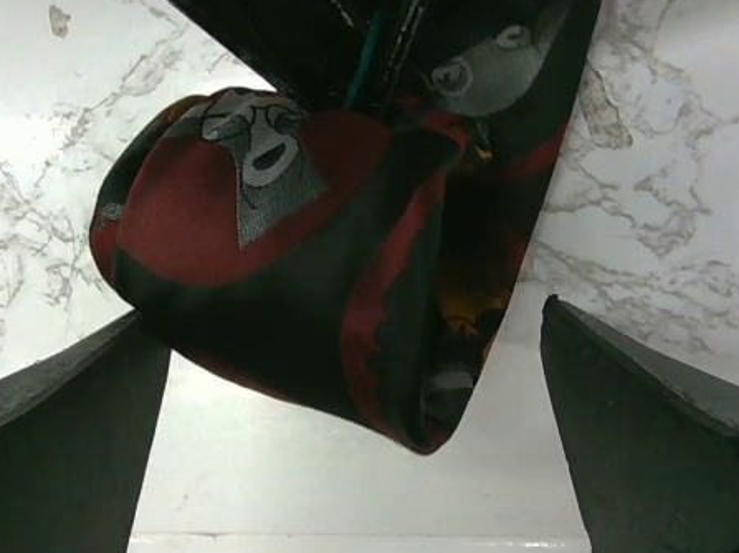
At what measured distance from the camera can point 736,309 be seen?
162mm

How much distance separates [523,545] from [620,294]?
74 mm

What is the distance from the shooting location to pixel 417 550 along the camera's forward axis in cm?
19.0

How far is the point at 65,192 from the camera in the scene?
0.683 ft

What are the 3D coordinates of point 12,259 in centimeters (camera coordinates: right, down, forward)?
(-12.1, -0.6, 21.7)

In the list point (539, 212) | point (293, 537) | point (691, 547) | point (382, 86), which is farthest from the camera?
point (293, 537)

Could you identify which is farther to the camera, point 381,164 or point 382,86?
point 382,86

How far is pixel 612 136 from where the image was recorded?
0.539 feet

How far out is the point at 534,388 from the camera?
0.18 m

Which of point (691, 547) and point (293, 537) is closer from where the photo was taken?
point (691, 547)

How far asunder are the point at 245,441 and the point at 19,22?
0.15 metres

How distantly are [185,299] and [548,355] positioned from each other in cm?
8.1

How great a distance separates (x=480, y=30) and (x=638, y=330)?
0.09 m

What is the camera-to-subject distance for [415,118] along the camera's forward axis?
16.0 centimetres

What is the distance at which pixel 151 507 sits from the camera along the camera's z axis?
0.697 feet

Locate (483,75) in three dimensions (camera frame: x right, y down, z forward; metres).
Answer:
(0.029, -0.052, 0.163)

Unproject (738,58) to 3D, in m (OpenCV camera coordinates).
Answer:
(0.090, -0.053, 0.155)

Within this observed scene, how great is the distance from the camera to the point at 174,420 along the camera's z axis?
0.21 metres

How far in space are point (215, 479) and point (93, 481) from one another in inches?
3.97

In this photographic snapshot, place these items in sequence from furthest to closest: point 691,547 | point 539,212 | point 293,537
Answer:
point 293,537, point 539,212, point 691,547

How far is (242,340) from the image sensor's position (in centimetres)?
12.5

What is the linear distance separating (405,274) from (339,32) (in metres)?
0.06

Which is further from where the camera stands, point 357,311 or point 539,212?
point 539,212
